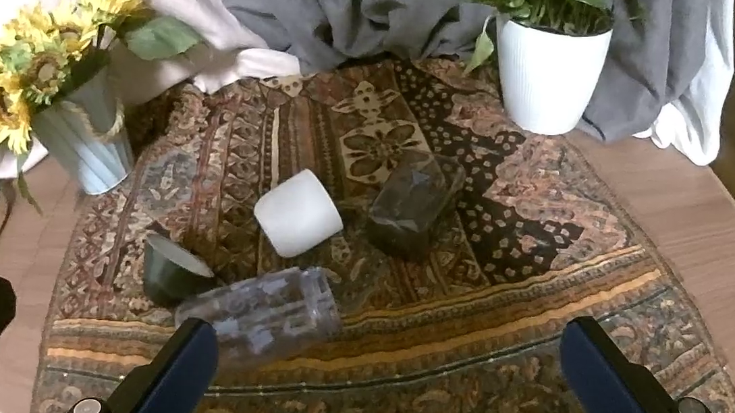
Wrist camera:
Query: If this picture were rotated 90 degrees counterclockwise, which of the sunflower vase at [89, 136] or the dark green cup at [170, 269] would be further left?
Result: the sunflower vase
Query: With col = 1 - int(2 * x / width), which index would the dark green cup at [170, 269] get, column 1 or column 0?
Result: column 1
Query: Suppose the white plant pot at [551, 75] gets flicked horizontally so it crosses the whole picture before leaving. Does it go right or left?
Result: left
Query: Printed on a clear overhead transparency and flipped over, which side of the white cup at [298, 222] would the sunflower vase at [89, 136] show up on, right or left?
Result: right
